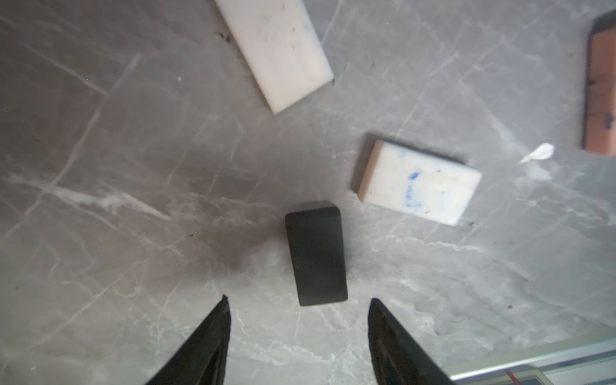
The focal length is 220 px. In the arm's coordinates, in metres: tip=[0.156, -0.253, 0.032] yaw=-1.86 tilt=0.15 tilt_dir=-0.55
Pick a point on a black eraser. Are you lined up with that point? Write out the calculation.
Black eraser: pixel (314, 255)
Where the gripper would land: (300, 293)
Offset right in the picture ~ 0.006 m
Offset up in the picture ~ 0.021 m
Picture right, in the arm's axes = (cos(yaw), sin(yaw)) = (cos(-1.86), sin(-1.86)) = (-0.285, -0.958)
Picture up, in the arm's axes = (-sin(yaw), cos(yaw)) = (0.958, -0.285)
Move = offset right * picture right + offset up * picture up = 0.006 * (-0.285, -0.958) + 0.021 * (0.958, -0.285) = (0.018, -0.012) m
Goal = tip + move = (0.156, -0.253) + (0.018, -0.012) = (0.174, -0.265) m
Length of the move = sqrt(0.018**2 + (-0.012)**2) = 0.022 m
Lined up (within 0.02 m)? 0.022 >= 0.02, so no
